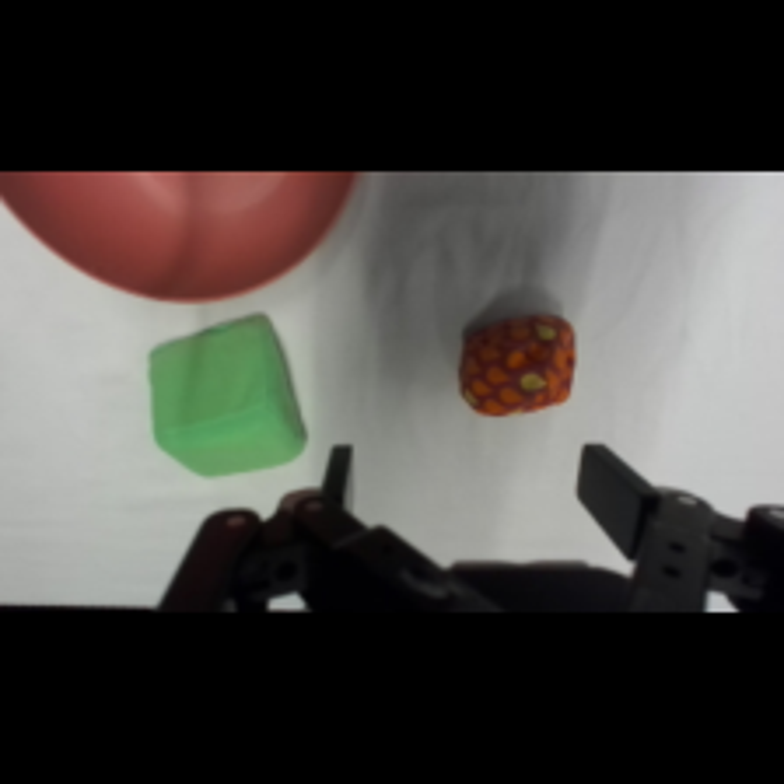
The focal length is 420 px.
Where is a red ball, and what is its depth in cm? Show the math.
Pixel: (519, 365)
Edge pixels: (460, 365), (572, 365)
Size in the image = 572 - 460 = 112 px
True size ~ 6.3 cm
Distance = focal length * true size / size in the image = 420 * 6.3 / 112 = 23.6 cm
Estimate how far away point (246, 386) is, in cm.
25.2
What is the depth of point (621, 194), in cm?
24.7
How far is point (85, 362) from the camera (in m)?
0.280
